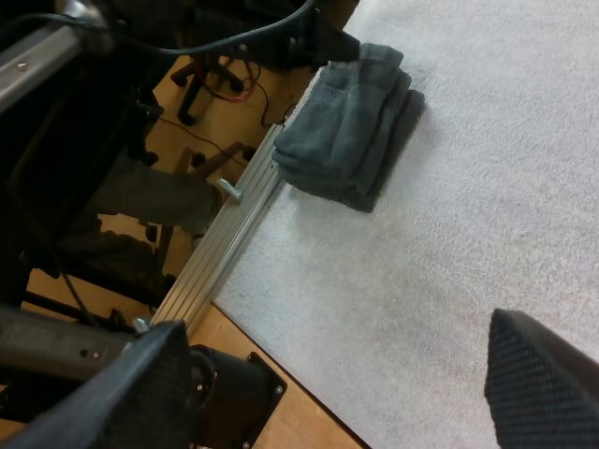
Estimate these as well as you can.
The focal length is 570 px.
1. How far away from the viewer does the aluminium rail near (225, 242) sit? (Unit: m)
About 0.812 m.
2. For this image, determine the depth of the spot at (305, 52). (Unit: m)
About 0.538 m.
3. What is the depth value of the spot at (287, 312)? (Unit: m)
About 0.665 m.
